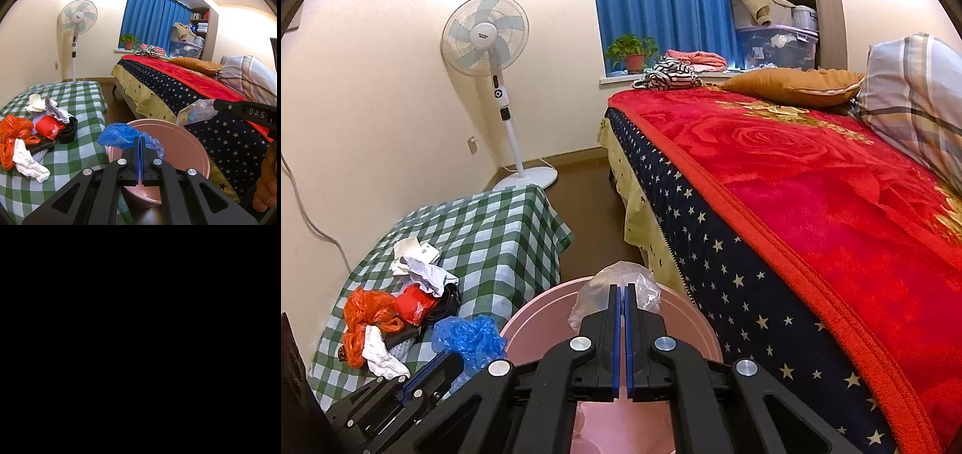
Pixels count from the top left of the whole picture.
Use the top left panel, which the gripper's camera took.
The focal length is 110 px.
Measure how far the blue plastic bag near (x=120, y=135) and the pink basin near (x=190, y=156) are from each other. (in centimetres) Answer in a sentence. Going straight from the blue plastic bag near (x=120, y=135) to the pink basin near (x=190, y=156) covers 25.5 centimetres.
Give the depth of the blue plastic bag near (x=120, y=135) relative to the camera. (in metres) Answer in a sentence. The blue plastic bag near (x=120, y=135) sits 0.138 metres from the camera.
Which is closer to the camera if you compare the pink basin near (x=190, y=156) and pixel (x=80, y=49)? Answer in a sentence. In the comparison between the pink basin near (x=190, y=156) and pixel (x=80, y=49), the closer to the camera is the pink basin near (x=190, y=156).
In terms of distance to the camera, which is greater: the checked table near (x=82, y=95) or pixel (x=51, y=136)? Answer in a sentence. Given the checked table near (x=82, y=95) and pixel (x=51, y=136), the farther one from the lens is the checked table near (x=82, y=95).
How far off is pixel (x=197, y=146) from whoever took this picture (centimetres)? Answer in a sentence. In this image, the depth of pixel (x=197, y=146) is roughly 27.6 centimetres.
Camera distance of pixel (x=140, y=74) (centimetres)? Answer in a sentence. From where the picture was taken, pixel (x=140, y=74) is about 60.0 centimetres away.
